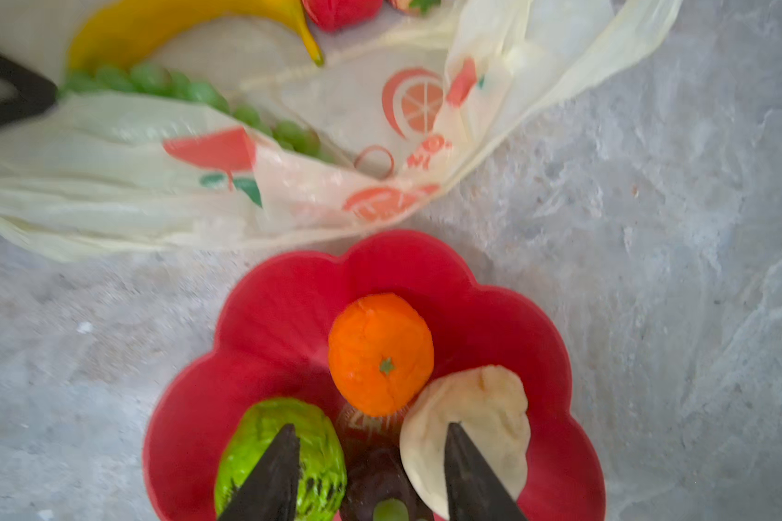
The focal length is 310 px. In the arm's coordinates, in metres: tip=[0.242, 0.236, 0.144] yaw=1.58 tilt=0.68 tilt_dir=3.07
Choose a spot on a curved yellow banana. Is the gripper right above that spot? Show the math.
Curved yellow banana: pixel (181, 7)
Where the gripper would land: (365, 387)
Gap right in the picture ~ -0.149 m
Gap up in the picture ~ 0.264 m
Picture right, in the arm's axes = (cos(yaw), sin(yaw)) = (cos(1.58), sin(1.58)) = (-0.009, 1.000)
Picture up, in the arm's axes = (-sin(yaw), cos(yaw)) = (-1.000, -0.009)
Move = gap right * picture right + gap up * picture up = -0.149 * (-0.009, 1.000) + 0.264 * (-1.000, -0.009) = (-0.263, -0.151) m
Goal = tip + move = (0.242, 0.236) + (-0.263, -0.151) = (-0.021, 0.085) m
Distance to move = sqrt((-0.263)**2 + (-0.151)**2) = 0.303 m
Lined up (within 0.02 m)? 0.303 >= 0.02, so no
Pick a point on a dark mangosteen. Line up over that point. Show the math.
Dark mangosteen: pixel (374, 475)
Where the gripper would land: (365, 387)
Gap right in the picture ~ 0.007 m
Gap up in the picture ~ -0.048 m
Picture right, in the arm's axes = (cos(yaw), sin(yaw)) = (cos(1.58), sin(1.58)) = (-0.009, 1.000)
Picture up, in the arm's axes = (-sin(yaw), cos(yaw)) = (-1.000, -0.009)
Move = gap right * picture right + gap up * picture up = 0.007 * (-0.009, 1.000) + (-0.048) * (-1.000, -0.009) = (0.048, 0.007) m
Goal = tip + move = (0.242, 0.236) + (0.048, 0.007) = (0.290, 0.243) m
Distance to move = sqrt(0.048**2 + 0.007**2) = 0.049 m
Lined up before the move (within 0.02 m)? 0.049 >= 0.02, so no
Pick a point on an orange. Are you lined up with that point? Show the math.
Orange: pixel (381, 354)
Where the gripper would land: (365, 387)
Gap right in the picture ~ 0.009 m
Gap up in the picture ~ 0.016 m
Picture right, in the arm's axes = (cos(yaw), sin(yaw)) = (cos(1.58), sin(1.58)) = (-0.009, 1.000)
Picture up, in the arm's axes = (-sin(yaw), cos(yaw)) = (-1.000, -0.009)
Move = gap right * picture right + gap up * picture up = 0.009 * (-0.009, 1.000) + 0.016 * (-1.000, -0.009) = (-0.016, 0.009) m
Goal = tip + move = (0.242, 0.236) + (-0.016, 0.009) = (0.226, 0.245) m
Distance to move = sqrt((-0.016)**2 + 0.009**2) = 0.018 m
Lined up (within 0.02 m)? 0.018 < 0.02, so yes
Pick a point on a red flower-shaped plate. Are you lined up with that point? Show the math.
Red flower-shaped plate: pixel (278, 302)
Where the gripper would land: (365, 387)
Gap right in the picture ~ -0.055 m
Gap up in the picture ~ 0.045 m
Picture right, in the arm's axes = (cos(yaw), sin(yaw)) = (cos(1.58), sin(1.58)) = (-0.009, 1.000)
Picture up, in the arm's axes = (-sin(yaw), cos(yaw)) = (-1.000, -0.009)
Move = gap right * picture right + gap up * picture up = -0.055 * (-0.009, 1.000) + 0.045 * (-1.000, -0.009) = (-0.045, -0.055) m
Goal = tip + move = (0.242, 0.236) + (-0.045, -0.055) = (0.197, 0.181) m
Distance to move = sqrt((-0.045)**2 + (-0.055)**2) = 0.071 m
Lined up (within 0.02 m)? 0.071 >= 0.02, so no
